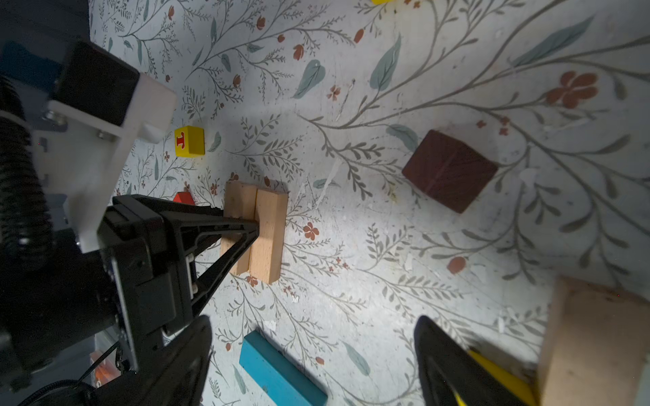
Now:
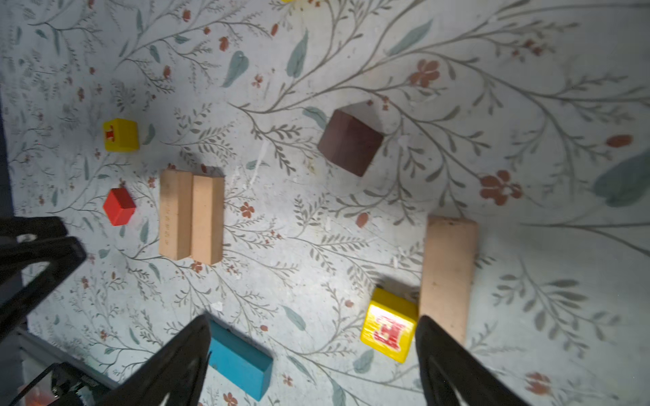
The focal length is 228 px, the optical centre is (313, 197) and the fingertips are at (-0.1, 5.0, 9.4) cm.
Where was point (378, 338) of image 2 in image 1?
out of view
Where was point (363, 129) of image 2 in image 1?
[469, 156]
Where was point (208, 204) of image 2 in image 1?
[271, 221]
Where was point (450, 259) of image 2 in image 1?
[603, 346]
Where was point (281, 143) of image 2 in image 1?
[356, 163]
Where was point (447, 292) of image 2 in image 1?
[592, 389]
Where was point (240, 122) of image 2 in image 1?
[310, 137]
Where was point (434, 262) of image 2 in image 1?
[573, 345]
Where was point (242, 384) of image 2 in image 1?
out of view
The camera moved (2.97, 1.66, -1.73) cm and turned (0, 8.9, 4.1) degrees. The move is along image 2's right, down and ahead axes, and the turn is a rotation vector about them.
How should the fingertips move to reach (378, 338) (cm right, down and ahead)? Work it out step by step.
In image 1: out of view, so can't triangulate
Depth by eye: about 14.3 cm
Right of the camera: about 4.1 cm
Down from the camera: about 8.3 cm
Offset = (right, down, depth) - fingertips = (4.1, 8.3, 14.3) - (-0.1, 5.0, 9.4) = (4.2, 3.3, 4.9) cm
Would closing now pinch that exact spot? no
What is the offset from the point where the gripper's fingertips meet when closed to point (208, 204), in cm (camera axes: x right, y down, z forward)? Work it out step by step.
In image 1: (271, 221)
Lens distortion: small
Without the rotation = (271, 221) rotated by (0, -8.9, -4.1) degrees = (235, 226)
Shift in x = 235 - 208 = 27 px
Pixels from centre = 235 - 313 = -78 px
Depth = (focal length * move right - pixels from centre * move ahead) / shift = (228 * 2.97 - (-78) * (-1.73)) / 27 = (677.16 - 134.94) / 27 = 542.22 / 27 = 20.1 cm
Right of the camera = (x - centre x) * depth / focal length = (208 - 313) * 20.1 / 228 = -9.3 cm
Down from the camera = (y - centre y) * depth / focal length = (204 - 197) * 20.1 / 228 = 0.6 cm
Offset = (right, down, depth) - fingertips = (-9.3, 0.6, 20.1) - (-0.1, 5.0, 9.4) = (-9.2, -4.4, 10.7) cm
Would closing now pinch that exact spot? no
